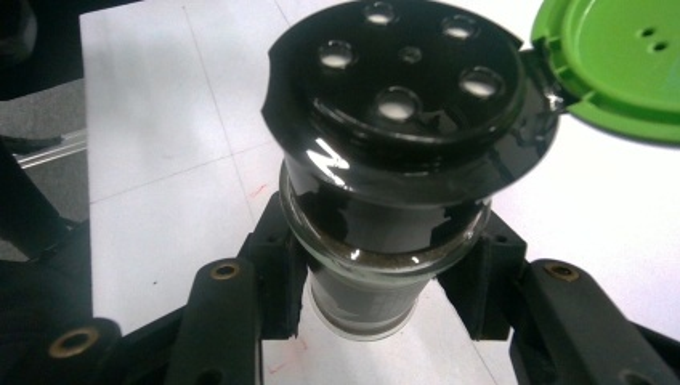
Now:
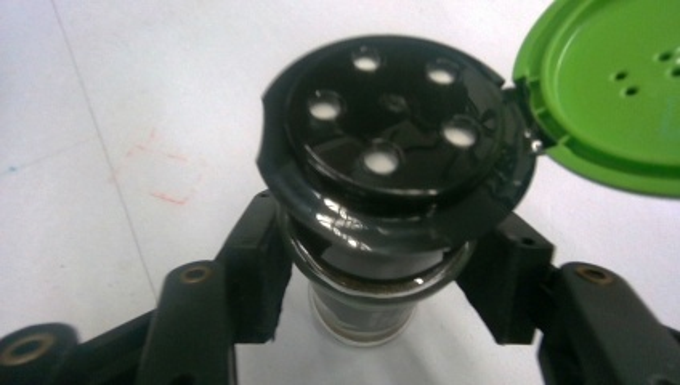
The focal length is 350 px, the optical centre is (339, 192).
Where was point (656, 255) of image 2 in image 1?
out of view
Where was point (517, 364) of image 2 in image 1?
[631, 282]
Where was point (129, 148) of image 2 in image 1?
hidden
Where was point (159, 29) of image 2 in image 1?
hidden
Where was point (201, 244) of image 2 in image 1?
hidden
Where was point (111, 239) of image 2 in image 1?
hidden
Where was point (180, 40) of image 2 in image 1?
hidden
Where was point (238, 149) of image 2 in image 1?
hidden
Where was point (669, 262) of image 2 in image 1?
out of view
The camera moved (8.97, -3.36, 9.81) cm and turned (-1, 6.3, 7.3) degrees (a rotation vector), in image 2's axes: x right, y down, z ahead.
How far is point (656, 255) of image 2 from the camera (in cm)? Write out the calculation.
In image 1: out of view, so can't triangulate
Estimated depth ≈ 14.5 cm
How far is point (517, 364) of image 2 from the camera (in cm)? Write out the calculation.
In image 1: (631, 282)
Lens distortion: small
With the camera's turn undone = (631, 282) rotated by (1, -6.3, -7.3) degrees = (578, 236)
Disparity in y = 236 - 364 = -128 px
Pixels from centre = 236 - 192 = 44 px
Depth = (focal length * move down - pixels from centre * move ahead) / disparity = (350 * (-3.36) - 44 * 9.81) / (-128) = (-1176 - 431.64) / (-128) = -1607.64 / (-128) = 12.6 cm
